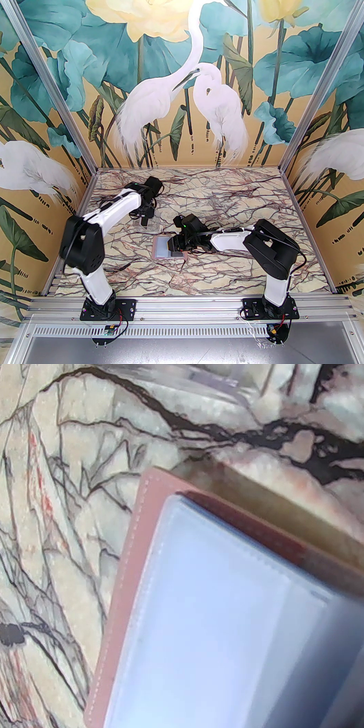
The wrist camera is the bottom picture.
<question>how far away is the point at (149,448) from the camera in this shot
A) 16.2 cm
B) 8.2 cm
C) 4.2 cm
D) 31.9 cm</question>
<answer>A)</answer>
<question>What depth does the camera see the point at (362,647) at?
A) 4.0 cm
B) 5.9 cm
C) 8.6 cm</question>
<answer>C)</answer>
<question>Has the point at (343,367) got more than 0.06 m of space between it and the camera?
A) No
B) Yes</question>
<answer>B)</answer>
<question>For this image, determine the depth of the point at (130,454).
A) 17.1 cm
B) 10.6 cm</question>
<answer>A)</answer>
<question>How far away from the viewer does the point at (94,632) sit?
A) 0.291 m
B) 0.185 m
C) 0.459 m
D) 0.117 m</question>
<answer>B)</answer>
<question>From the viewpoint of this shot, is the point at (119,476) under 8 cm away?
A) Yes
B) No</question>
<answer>B)</answer>
